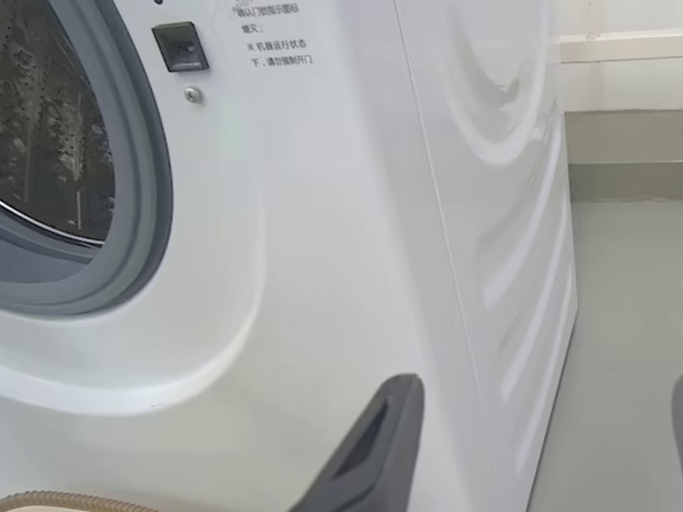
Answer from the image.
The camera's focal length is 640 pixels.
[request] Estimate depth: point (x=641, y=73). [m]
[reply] Close to 1.025 meters.
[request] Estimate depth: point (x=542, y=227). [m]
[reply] Close to 0.584 meters.
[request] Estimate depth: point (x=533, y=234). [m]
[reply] Close to 0.547 meters.
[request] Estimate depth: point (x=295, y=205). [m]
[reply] Close to 0.336 meters.
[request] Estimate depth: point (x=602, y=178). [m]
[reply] Close to 0.987 meters.
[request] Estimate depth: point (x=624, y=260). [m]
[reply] Close to 0.866 meters.
